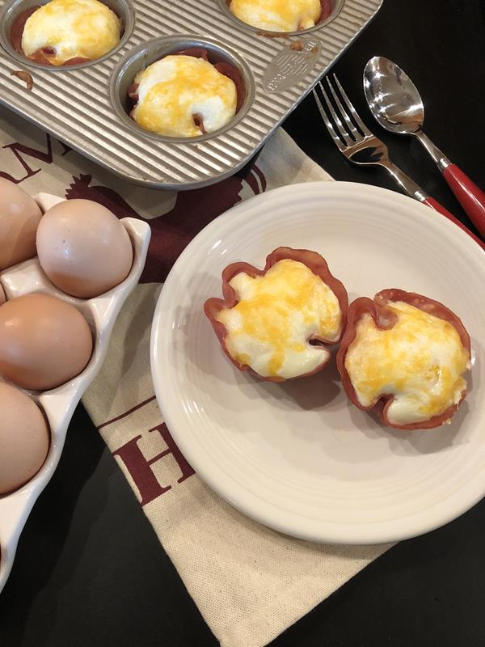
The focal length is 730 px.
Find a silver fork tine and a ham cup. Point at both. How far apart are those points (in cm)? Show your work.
Silver fork tine: at (328, 122), depth ≈ 47.3 cm
Ham cup: at (280, 314), depth ≈ 35.9 cm
Gap across the image ≈ 13.1 cm
Depth gap = 47.3 - 35.9 = 11.4 cm
Distance = √(gap across the image² + depth gap²) = √(13.1² + 11.4²) = 17.4 cm
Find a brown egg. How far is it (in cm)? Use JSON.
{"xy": [83, 248], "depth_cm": 35.1}
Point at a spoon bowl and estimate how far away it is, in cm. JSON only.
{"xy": [393, 97], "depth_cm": 48.4}
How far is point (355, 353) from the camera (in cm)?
35.9
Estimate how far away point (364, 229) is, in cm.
41.6
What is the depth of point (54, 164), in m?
0.452
